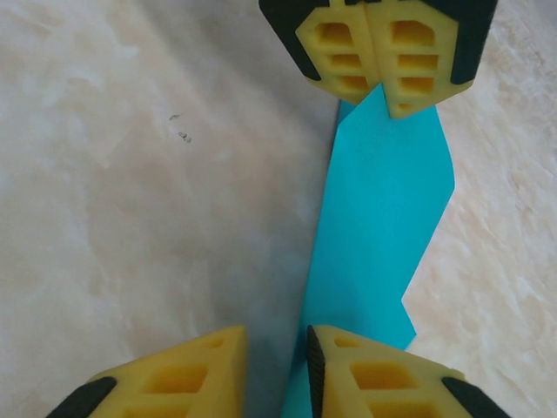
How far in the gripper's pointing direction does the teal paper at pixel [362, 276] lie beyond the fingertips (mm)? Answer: around 40 millimetres
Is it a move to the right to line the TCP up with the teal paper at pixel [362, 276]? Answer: yes
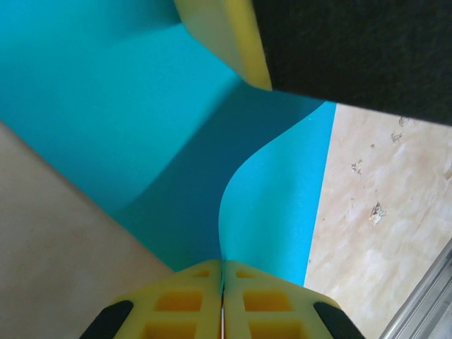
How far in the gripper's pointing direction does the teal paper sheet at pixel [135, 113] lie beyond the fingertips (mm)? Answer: around 8 millimetres
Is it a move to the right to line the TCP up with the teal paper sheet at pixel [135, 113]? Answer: no
